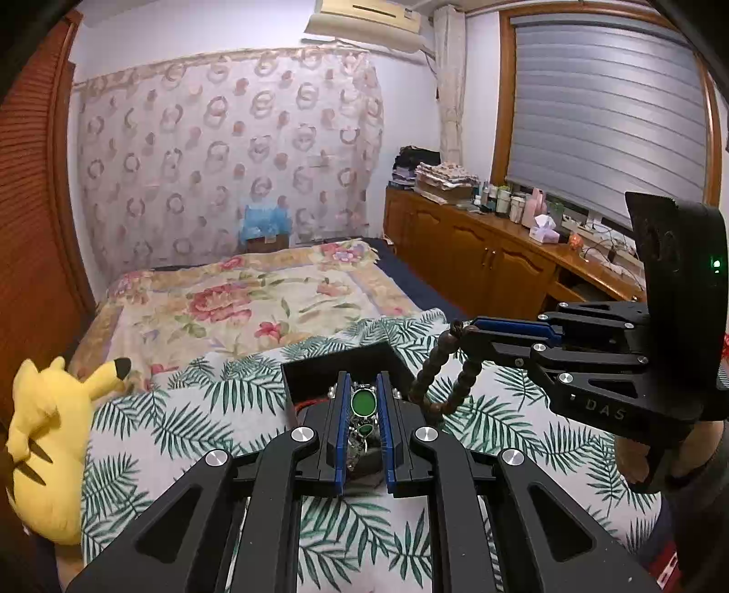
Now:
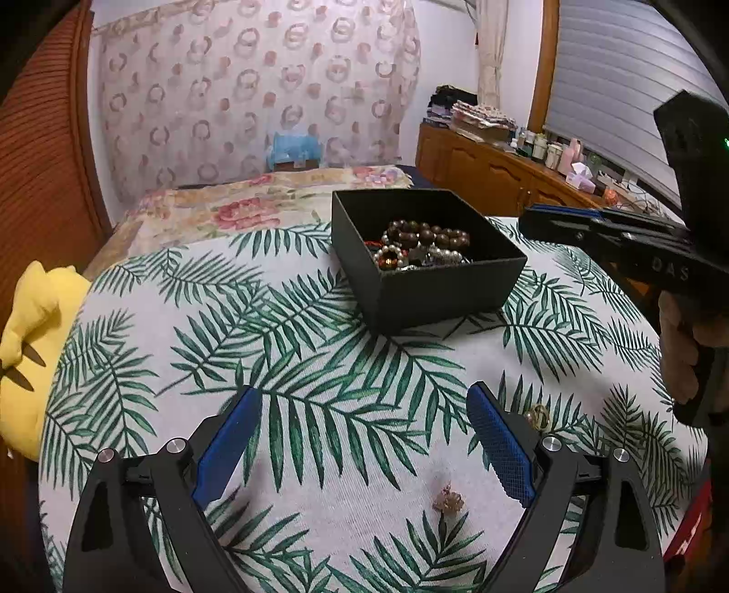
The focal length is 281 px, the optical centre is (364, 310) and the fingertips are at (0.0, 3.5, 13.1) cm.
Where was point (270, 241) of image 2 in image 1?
[237, 396]
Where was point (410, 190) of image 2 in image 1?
[350, 350]
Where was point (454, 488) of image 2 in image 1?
[378, 590]
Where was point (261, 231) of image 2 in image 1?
[229, 377]
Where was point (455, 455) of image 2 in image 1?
[379, 571]
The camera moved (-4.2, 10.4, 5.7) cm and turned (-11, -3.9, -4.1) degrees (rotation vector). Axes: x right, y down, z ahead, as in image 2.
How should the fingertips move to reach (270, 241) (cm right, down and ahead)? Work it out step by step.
In image 1: (237, 396)
Lens distortion: too large to triangulate
Estimated depth ≈ 27.4 cm
Right of the camera ≈ -9.7 cm
Down from the camera ≈ -7.1 cm
Offset = (right, down, depth) - fingertips = (-9.7, -7.1, 27.4) - (0.0, 3.5, 13.1) = (-9.7, -10.6, 14.3) cm
Would the fingertips close on that exact spot? no
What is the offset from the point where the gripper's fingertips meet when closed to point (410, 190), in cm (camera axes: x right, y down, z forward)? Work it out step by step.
In image 1: (350, 350)
Lens distortion: too large to triangulate
Estimated depth ≈ 26.0 cm
Right of the camera ≈ 4.6 cm
Down from the camera ≈ -11.9 cm
Offset = (right, down, depth) - fingertips = (4.6, -11.9, 26.0) - (0.0, 3.5, 13.1) = (4.6, -15.4, 12.9) cm
Would the fingertips close on that exact spot? no
